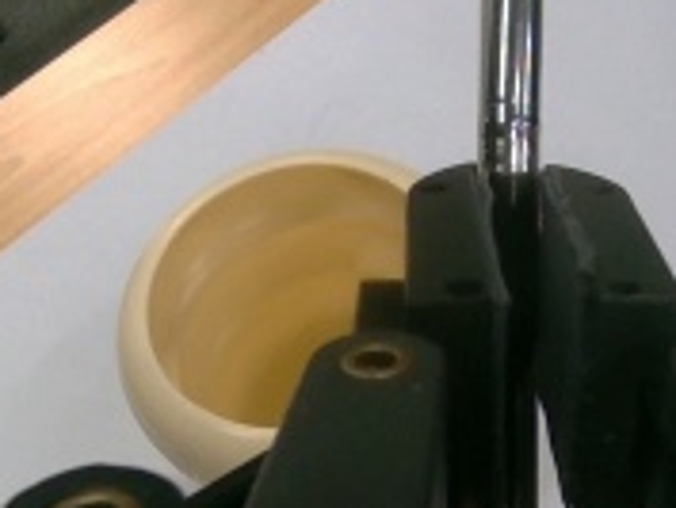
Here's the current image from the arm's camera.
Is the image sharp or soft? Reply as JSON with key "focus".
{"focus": "soft"}
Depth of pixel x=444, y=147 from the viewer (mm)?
Approximately 357 millimeters.
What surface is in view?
A plain pale grey or white surface
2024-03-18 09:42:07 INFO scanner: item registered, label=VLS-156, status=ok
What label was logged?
VLS-156
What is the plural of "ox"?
Oxen
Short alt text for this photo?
Black gripper holding a metal rod beside a cream bowl
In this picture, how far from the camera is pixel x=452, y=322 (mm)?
Approximately 87 millimeters.
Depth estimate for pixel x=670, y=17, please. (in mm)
Approximately 370 millimeters.
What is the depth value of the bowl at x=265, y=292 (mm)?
Approximately 270 millimeters.
